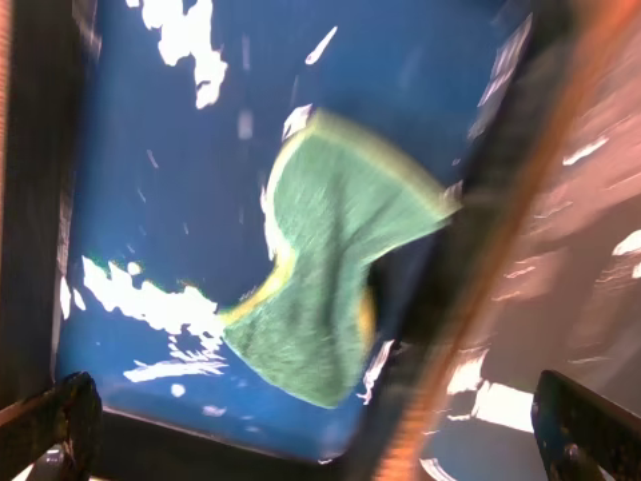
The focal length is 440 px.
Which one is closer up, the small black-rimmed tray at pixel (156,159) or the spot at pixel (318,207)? Between the small black-rimmed tray at pixel (156,159) and the spot at pixel (318,207), the lens is nearest to the spot at pixel (318,207).
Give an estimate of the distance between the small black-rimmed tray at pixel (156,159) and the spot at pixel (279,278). The small black-rimmed tray at pixel (156,159) and the spot at pixel (279,278) are 3.1in apart.
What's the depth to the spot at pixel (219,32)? The scene depth at the spot at pixel (219,32) is 7.0in.
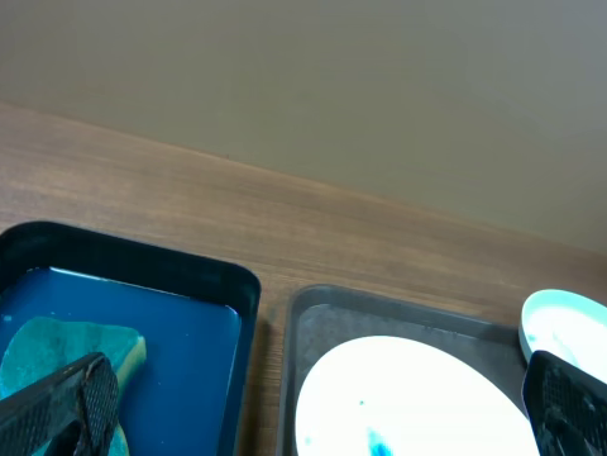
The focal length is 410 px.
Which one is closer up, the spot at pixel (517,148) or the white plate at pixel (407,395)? Between the spot at pixel (517,148) and the white plate at pixel (407,395), the lens is nearest to the white plate at pixel (407,395).
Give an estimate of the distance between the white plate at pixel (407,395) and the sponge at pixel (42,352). The white plate at pixel (407,395) and the sponge at pixel (42,352) are 9.9in apart.
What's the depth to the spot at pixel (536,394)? The scene depth at the spot at pixel (536,394) is 3.5in.
